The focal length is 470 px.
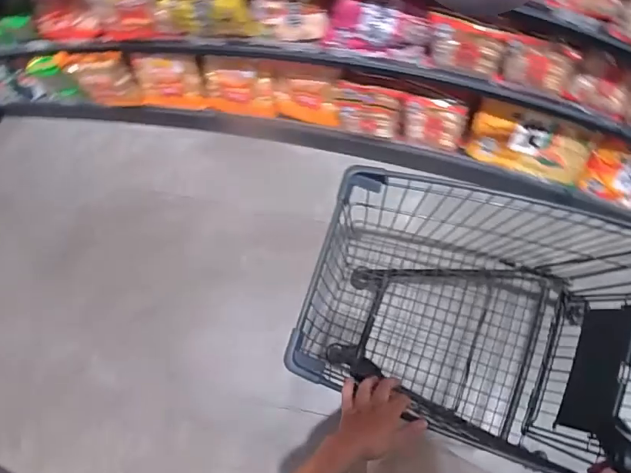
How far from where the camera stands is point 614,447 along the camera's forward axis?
1.657 ft

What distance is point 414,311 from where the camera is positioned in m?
0.994

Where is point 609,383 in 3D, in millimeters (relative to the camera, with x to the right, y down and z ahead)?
(561, 262, 736)

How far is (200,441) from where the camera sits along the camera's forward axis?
1383 mm

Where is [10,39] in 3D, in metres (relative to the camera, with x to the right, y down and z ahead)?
(-0.972, -0.677, 1.200)

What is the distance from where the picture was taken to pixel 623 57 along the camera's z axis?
2.759 feet

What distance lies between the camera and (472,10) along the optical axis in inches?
33.00

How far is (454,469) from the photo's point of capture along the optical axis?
1.952 feet

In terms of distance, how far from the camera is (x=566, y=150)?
123.5cm

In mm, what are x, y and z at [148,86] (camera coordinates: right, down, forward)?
(-547, -512, 1448)

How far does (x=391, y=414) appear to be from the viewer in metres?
0.608

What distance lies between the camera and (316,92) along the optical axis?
133.6cm
